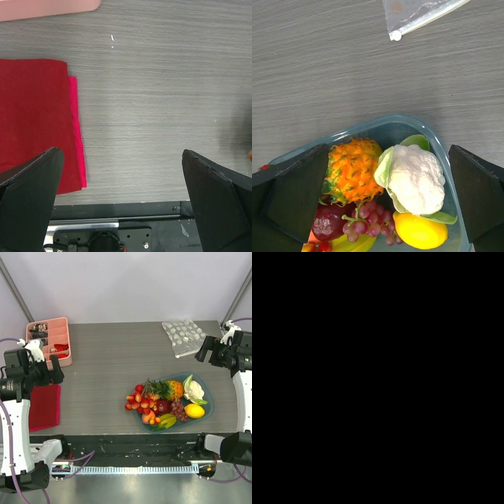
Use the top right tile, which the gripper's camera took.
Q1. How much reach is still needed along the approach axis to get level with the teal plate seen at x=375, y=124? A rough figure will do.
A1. 12cm.

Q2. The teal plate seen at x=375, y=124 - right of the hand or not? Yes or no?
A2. No.

